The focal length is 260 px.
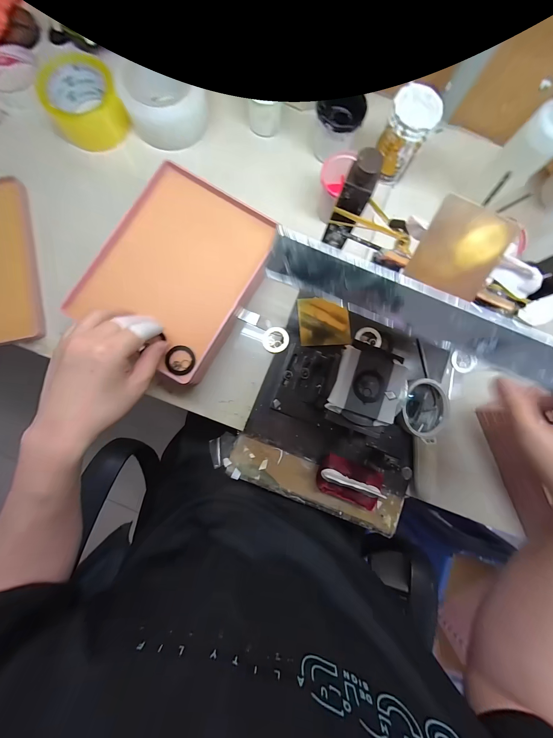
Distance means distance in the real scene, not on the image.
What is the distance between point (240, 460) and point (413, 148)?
496 millimetres

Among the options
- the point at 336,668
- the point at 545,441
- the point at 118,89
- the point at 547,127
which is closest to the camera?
the point at 336,668

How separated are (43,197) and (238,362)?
0.39m

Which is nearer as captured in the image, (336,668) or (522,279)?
(336,668)

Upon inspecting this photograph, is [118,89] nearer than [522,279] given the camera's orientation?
No

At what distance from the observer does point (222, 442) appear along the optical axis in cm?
37.3

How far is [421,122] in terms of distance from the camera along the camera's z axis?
1.115 ft

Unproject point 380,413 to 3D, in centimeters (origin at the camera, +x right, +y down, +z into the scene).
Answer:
(12.2, 5.2, 30.4)

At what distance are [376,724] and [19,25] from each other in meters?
0.92

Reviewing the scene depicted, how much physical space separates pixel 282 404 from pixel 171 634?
244mm

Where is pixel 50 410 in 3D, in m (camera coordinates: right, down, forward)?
(-0.193, 0.035, 0.221)

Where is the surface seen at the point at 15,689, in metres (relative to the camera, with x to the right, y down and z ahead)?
(-0.154, 0.189, 0.153)

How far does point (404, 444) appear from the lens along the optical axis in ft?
1.23

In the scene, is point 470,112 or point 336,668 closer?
point 336,668

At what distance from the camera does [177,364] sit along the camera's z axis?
32.7 centimetres

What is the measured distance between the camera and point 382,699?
0.17 metres

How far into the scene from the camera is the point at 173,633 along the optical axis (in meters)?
0.18

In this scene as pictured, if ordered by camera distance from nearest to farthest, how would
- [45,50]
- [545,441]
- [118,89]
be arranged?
1. [545,441]
2. [118,89]
3. [45,50]

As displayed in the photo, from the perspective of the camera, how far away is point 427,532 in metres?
0.69

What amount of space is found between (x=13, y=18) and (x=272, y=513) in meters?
0.85

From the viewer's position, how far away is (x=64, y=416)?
0.22 metres

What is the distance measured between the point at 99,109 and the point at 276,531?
2.111 feet

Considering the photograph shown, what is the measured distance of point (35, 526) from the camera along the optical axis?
0.24 meters
